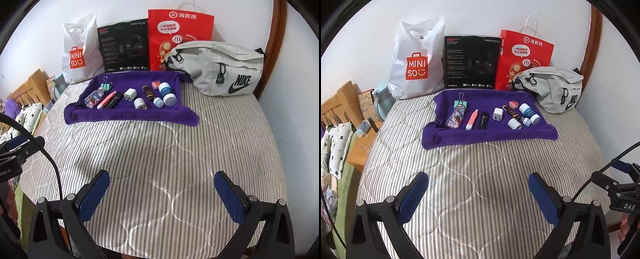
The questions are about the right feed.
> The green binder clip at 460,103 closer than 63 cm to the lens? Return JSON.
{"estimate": true}
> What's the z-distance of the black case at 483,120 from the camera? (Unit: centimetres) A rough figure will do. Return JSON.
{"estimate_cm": 35}
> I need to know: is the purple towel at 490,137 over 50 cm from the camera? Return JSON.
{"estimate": false}
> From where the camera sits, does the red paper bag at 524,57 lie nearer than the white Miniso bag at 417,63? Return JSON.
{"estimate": false}
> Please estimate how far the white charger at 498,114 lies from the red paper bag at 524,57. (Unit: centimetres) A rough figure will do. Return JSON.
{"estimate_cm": 27}
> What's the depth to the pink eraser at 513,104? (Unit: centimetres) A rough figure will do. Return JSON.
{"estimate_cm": 41}
